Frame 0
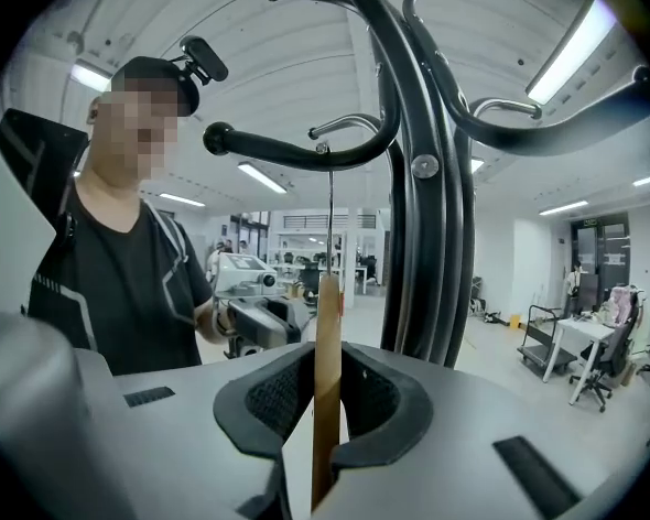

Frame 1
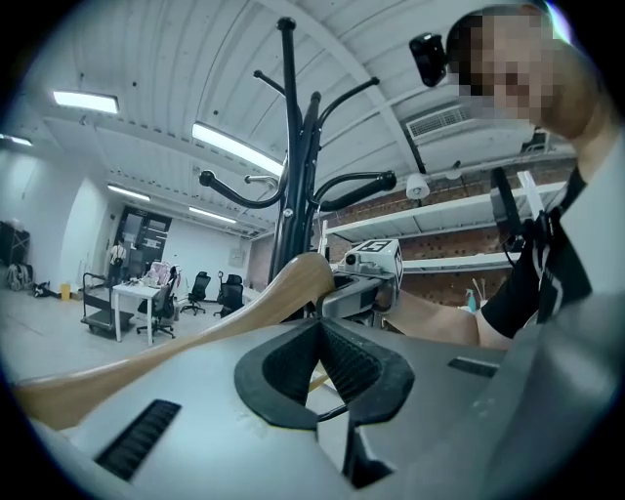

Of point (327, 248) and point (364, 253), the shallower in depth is point (364, 253).
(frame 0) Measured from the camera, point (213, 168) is 2.702 metres away.
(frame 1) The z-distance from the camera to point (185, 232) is 3.944 metres.
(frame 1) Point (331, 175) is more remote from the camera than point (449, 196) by 0.901 metres.
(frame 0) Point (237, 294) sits 0.194 metres from the camera.
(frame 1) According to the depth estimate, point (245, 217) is 3.981 metres from the camera.
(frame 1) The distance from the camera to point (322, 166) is 2.114 metres.
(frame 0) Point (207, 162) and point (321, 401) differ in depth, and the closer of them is point (321, 401).
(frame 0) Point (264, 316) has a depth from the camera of 0.157 metres.
